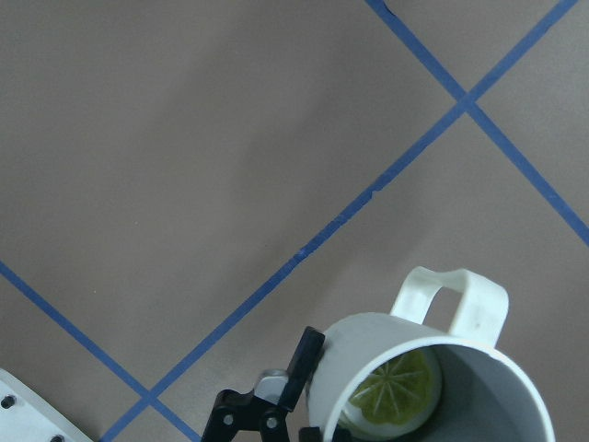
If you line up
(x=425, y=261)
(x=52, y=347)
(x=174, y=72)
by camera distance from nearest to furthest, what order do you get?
(x=174, y=72) → (x=425, y=261) → (x=52, y=347)

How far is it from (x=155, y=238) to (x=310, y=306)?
150 millimetres

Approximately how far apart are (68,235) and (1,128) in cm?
10.6

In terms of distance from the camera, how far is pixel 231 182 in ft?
1.20

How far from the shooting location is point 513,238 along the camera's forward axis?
36.5 cm

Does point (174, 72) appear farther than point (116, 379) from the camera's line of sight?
No

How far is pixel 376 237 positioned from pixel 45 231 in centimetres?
29.4

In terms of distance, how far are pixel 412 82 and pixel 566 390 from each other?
0.31m

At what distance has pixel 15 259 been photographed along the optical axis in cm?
38.9

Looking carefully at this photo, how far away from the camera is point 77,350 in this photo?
1.330 ft

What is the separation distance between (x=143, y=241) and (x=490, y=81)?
32.0cm

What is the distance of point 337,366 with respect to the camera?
0.593 ft

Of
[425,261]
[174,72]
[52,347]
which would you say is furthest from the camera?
[52,347]

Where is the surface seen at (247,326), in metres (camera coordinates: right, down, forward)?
(-0.044, 0.094, 0.393)

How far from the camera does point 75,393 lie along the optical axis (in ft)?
1.36

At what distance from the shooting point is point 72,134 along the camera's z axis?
1.192 feet

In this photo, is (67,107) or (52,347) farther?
(52,347)

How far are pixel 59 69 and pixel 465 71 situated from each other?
33.0 cm

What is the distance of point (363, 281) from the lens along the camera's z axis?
379 mm

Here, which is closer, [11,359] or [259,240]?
[259,240]

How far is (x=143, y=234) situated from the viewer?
37.9 cm

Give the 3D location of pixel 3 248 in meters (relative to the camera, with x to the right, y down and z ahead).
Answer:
(-0.265, 0.022, 0.388)

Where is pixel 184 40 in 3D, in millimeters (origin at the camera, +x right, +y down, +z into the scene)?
(-89, -147, 344)
